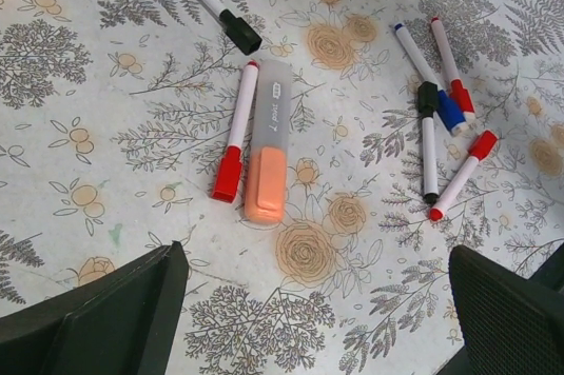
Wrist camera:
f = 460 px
(1) The orange highlighter — how wide is it in reality (cm)? A rough figure will do. Format: JSON
Solution: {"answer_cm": 2}
(2) I want to know how far the red-capped marker at (485, 141) is from the camera. Measure in cm. A rough figure will do. Format: JSON
Solution: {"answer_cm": 37}
(3) camera to the orange highlighter distance pls
Measure in cm. A rough figure will do. Format: JSON
Solution: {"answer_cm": 27}
